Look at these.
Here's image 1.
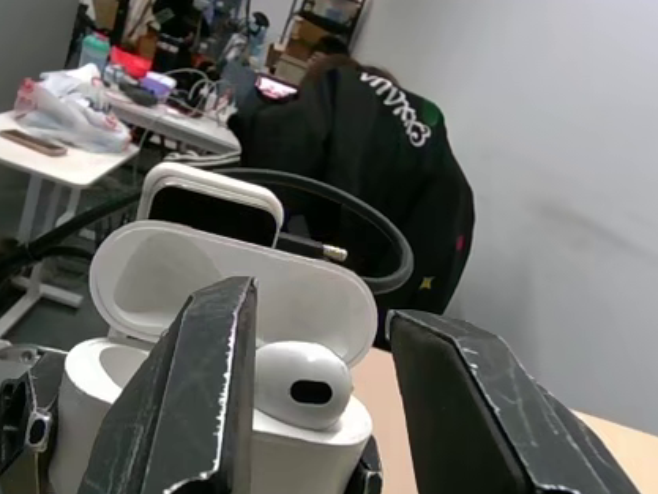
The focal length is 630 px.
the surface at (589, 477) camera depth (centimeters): 6.1
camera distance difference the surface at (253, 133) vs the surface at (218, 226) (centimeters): 88.5
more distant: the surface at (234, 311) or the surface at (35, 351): surface at (35, 351)
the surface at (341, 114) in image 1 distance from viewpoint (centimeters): 110.6
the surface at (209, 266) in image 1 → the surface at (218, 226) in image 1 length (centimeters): 1.4
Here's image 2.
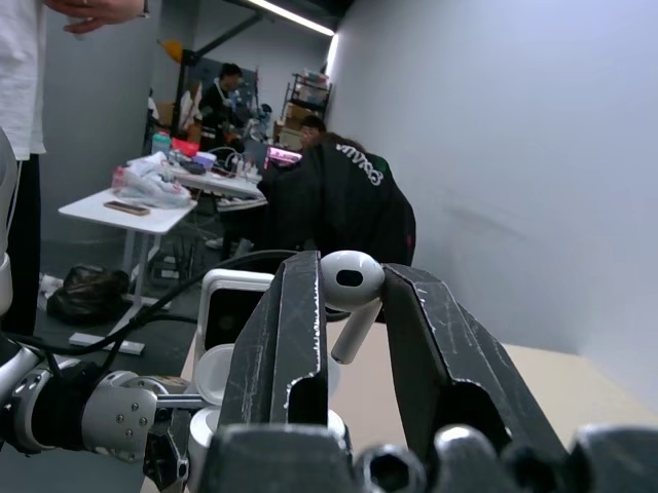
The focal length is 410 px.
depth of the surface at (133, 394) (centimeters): 27.6
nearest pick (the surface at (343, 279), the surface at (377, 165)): surface at (343, 279)
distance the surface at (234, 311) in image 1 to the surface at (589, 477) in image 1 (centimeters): 4.3
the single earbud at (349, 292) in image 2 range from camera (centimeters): 10.1
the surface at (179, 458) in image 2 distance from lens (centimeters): 14.3
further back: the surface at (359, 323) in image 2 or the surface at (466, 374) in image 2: surface at (359, 323) in image 2
